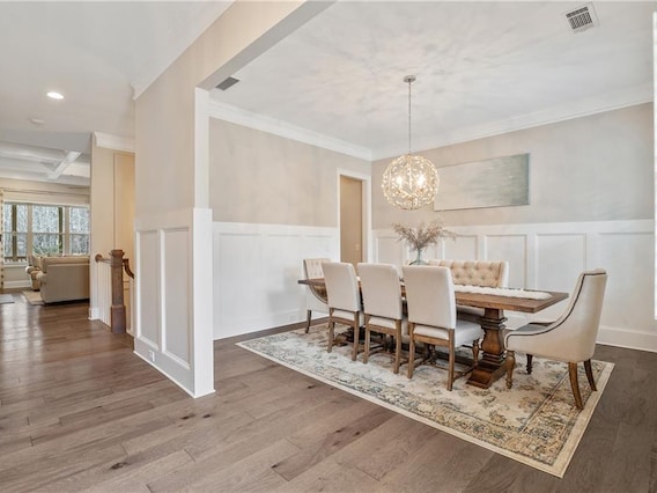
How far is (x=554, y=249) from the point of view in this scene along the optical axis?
4.31m

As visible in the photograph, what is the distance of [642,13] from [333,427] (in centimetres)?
351

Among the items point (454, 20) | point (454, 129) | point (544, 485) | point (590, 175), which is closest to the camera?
point (544, 485)

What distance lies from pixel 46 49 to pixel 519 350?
434cm

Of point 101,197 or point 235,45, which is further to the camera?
point 101,197

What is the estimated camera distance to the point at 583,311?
2328 millimetres

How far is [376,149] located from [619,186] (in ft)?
10.7

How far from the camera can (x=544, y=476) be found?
5.47ft

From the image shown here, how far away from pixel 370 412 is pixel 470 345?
196 centimetres

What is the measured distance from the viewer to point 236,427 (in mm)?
2021

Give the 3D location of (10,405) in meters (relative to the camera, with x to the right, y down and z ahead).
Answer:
(-2.12, 1.06, 2.22)

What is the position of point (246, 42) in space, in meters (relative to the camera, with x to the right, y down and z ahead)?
(-0.49, -1.21, 2.03)

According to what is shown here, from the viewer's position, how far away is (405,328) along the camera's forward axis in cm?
302

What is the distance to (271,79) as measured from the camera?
11.1 feet

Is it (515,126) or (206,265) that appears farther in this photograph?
(515,126)

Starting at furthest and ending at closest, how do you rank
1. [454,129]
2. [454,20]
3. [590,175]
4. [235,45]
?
[454,129] > [590,175] > [454,20] > [235,45]

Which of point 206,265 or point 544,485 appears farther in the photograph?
point 206,265

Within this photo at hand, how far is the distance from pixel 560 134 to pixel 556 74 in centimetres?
108

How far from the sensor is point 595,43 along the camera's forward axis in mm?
2883

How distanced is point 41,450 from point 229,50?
2.51 meters

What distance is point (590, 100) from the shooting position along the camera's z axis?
3.99m

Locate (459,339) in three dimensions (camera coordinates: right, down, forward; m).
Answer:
(1.01, 0.72, 2.72)

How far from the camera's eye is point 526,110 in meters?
4.32
